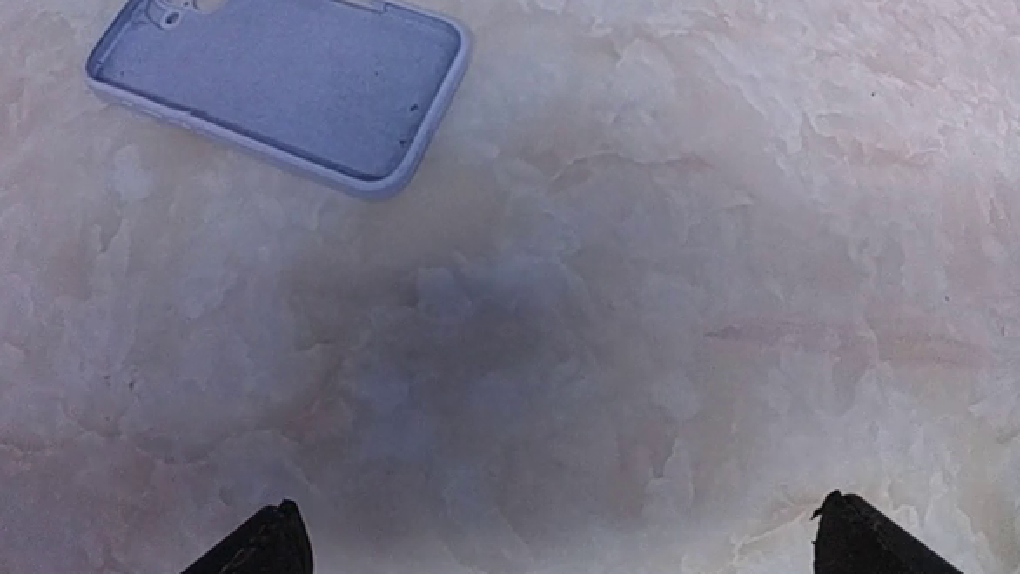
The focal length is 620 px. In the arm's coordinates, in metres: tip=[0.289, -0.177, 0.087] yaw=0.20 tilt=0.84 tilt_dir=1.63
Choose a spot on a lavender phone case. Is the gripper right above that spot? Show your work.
Lavender phone case: at (281, 72)
Going straight down, the gripper lands at: (515, 512)
Error right in the image ≈ -0.088 m
Error up in the image ≈ 0.148 m
Image right, in the arm's axes = (cos(yaw), sin(yaw)) = (cos(0.20), sin(0.20)) = (0.980, 0.199)
Image up, in the arm's axes = (-sin(yaw), cos(yaw)) = (-0.199, 0.980)
Move = error right · image right + error up · image up = -0.088 · (0.980, 0.199) + 0.148 · (-0.199, 0.980) = (-0.116, 0.128) m
Goal = tip + move = (0.289, -0.177) + (-0.116, 0.128) = (0.173, -0.049) m
Distance to move = √((-0.116)² + 0.128²) = 0.173 m
Lined up (within 0.02 m)? 0.173 ≥ 0.02, so no
